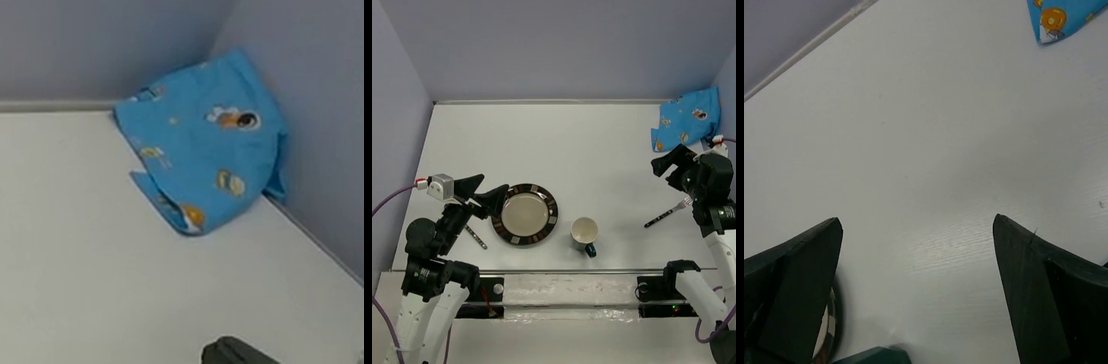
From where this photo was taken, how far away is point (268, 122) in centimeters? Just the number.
101.2
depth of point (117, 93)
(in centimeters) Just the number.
104.2
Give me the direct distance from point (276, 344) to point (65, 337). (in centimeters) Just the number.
23.8
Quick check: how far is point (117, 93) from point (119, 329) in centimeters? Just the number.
47.7
